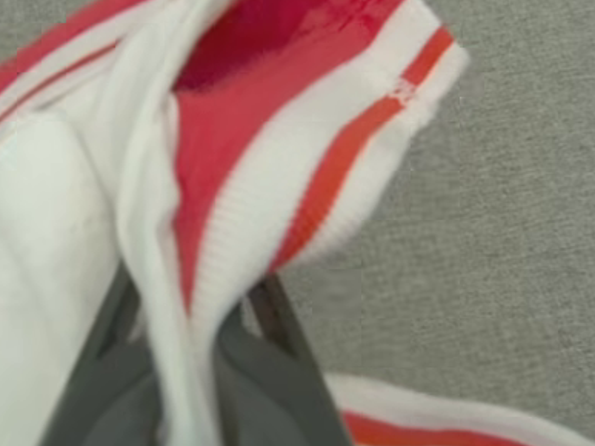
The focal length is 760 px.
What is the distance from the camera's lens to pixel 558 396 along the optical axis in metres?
0.224

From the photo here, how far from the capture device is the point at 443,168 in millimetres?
242

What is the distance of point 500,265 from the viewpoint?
9.21 inches

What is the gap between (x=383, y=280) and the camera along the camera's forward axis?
0.229 m

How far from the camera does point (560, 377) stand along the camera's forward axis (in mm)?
226

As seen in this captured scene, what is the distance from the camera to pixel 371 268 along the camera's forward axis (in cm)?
22.9

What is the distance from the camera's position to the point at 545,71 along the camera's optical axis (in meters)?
0.257

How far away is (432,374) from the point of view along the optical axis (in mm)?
222

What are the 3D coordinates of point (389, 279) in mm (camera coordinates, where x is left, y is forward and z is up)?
(-26, 229, -16)

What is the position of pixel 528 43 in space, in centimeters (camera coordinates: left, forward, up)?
(-7.3, 25.9, 5.8)

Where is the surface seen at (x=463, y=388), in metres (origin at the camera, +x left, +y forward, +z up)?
(-0.044, 0.222, -0.045)

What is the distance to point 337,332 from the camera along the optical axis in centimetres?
22.2
